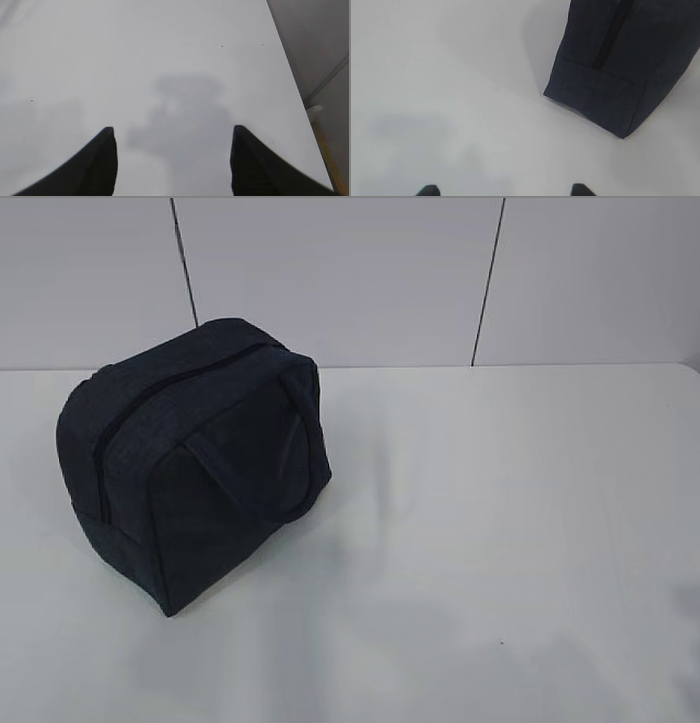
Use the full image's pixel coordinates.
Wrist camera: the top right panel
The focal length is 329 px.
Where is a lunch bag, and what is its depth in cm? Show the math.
Pixel: (624, 50)
Opposite edges: (566, 26), (691, 60)
Size in pixels = sqrt((691 - 566)^2 + (60 - 26)^2) = 130 px
Actual size ≈ 10.3 cm
Depth = focal length * actual size / size in pixels = 329 * 10.3 / 130 = 26.1 cm
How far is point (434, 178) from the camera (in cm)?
31.1
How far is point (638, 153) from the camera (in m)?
0.332
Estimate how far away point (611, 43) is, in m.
0.267
